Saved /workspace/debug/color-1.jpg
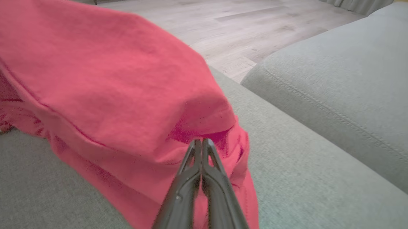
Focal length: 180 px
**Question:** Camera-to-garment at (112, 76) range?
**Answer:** 3.9 in.

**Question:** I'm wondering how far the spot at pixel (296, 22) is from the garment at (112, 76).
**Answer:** 84.6 in.

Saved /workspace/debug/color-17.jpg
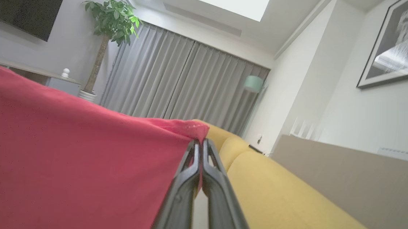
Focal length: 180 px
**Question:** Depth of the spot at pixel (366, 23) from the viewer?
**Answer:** 57.8 in.

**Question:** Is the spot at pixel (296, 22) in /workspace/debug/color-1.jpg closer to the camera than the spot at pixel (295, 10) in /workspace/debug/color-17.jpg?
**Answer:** Yep.

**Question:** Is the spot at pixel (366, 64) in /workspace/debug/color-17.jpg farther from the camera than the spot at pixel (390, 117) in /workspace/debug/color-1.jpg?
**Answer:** Yep.

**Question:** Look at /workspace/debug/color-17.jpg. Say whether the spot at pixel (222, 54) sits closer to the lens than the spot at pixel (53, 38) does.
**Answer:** Nope.

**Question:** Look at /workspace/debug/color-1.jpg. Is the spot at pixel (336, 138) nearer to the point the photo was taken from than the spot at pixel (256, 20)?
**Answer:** Yep.

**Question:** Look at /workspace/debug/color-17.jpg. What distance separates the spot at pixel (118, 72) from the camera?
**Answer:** 143.8 in.

